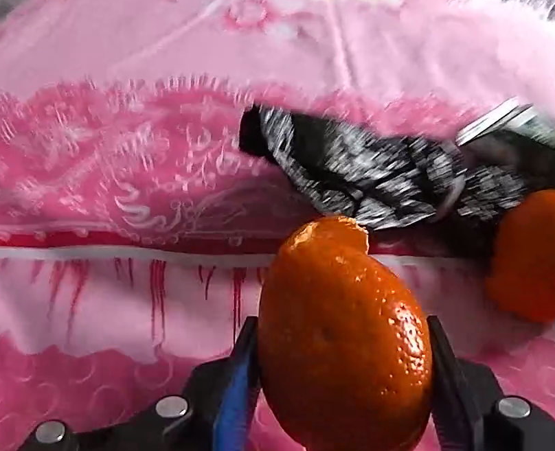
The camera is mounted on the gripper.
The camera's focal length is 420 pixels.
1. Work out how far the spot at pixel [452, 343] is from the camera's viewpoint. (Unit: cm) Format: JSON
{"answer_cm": 15.5}
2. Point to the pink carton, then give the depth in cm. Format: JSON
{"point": null, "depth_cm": null}
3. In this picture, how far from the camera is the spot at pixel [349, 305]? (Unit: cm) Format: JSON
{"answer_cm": 9.9}
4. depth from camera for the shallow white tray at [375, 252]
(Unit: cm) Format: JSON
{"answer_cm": null}
